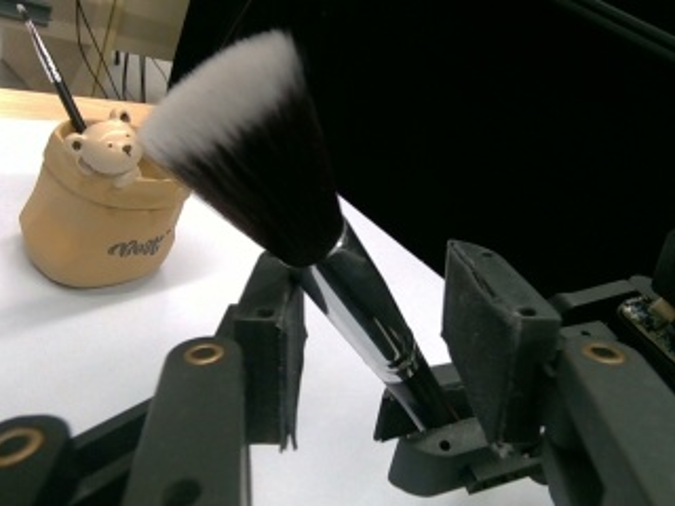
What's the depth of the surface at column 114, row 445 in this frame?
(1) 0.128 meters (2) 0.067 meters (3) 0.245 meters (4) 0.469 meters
2
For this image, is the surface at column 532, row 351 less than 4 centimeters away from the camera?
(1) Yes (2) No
2
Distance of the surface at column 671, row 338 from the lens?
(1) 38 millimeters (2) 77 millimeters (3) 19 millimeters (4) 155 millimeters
4
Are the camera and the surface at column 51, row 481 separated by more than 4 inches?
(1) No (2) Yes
1
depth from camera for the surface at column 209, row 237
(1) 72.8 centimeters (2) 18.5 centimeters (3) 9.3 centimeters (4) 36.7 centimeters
4
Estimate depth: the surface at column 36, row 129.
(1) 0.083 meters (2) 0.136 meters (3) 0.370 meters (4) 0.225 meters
3
